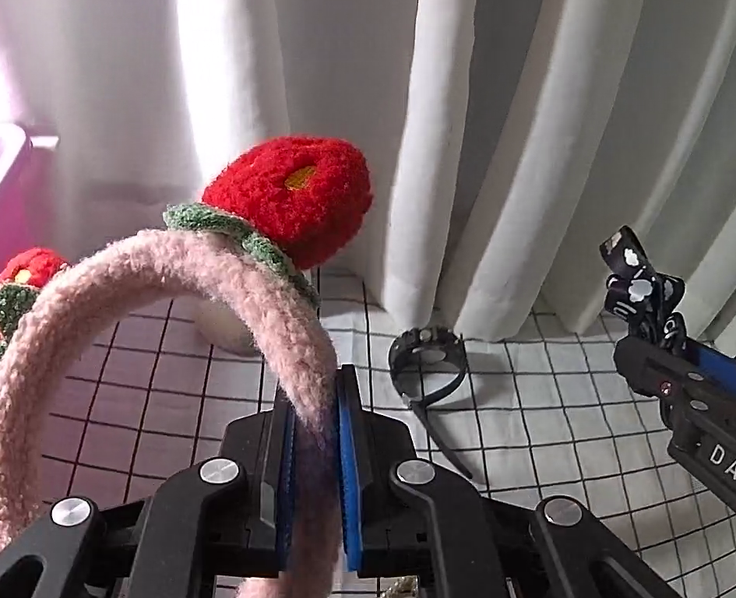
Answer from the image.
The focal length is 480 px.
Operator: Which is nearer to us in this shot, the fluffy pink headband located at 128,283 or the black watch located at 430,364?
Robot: the fluffy pink headband
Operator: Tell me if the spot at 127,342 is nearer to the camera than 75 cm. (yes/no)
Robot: yes
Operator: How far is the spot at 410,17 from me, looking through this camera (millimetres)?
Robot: about 268 mm
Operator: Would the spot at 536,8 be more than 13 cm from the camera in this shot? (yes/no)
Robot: yes
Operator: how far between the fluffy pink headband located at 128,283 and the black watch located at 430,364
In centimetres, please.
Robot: about 35.1 cm
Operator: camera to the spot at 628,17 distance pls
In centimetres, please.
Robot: about 24.9 cm
